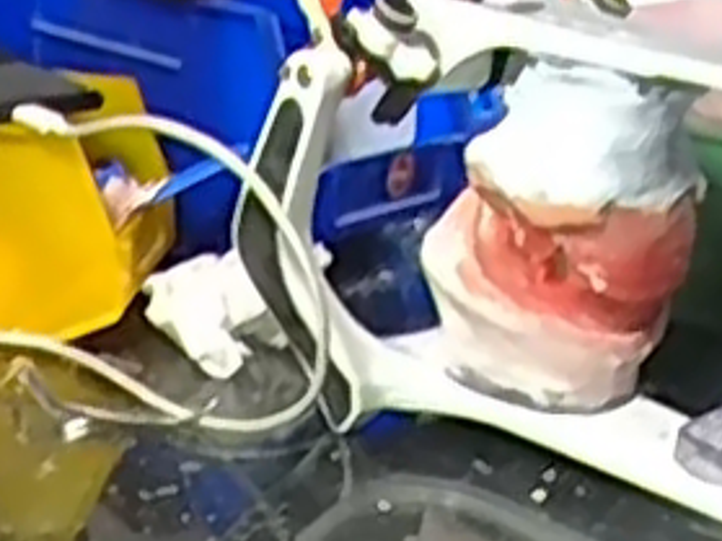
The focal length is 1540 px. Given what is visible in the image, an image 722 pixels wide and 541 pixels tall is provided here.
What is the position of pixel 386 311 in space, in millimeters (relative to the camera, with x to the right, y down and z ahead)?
(11, 18, 676)

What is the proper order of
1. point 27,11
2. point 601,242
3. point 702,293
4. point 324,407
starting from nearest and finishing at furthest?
point 601,242 < point 324,407 < point 702,293 < point 27,11

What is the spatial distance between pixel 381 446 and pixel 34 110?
171 millimetres

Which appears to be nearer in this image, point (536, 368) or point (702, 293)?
point (536, 368)

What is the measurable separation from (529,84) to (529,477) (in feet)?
0.43

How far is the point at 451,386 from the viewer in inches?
20.85

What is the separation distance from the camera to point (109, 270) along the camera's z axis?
563mm

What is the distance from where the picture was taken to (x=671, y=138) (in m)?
0.49

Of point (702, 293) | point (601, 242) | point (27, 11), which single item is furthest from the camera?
point (27, 11)

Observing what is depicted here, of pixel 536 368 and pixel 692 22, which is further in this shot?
pixel 692 22

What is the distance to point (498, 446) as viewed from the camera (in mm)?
526

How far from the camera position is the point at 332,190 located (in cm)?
66.1

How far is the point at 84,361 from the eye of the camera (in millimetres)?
557

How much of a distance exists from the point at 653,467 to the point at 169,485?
0.15 meters

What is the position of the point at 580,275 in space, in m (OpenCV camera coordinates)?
(0.070, 0.002, 0.494)

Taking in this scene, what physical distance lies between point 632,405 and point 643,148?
3.70 inches

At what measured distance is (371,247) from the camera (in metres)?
0.75

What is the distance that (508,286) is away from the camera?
0.51 m

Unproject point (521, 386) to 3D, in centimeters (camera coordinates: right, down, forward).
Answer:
(5.4, 3.9, 51.5)

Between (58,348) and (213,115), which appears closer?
(58,348)

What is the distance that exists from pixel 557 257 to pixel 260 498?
0.13m

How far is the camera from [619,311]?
0.50 metres

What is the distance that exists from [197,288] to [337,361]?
0.09 meters
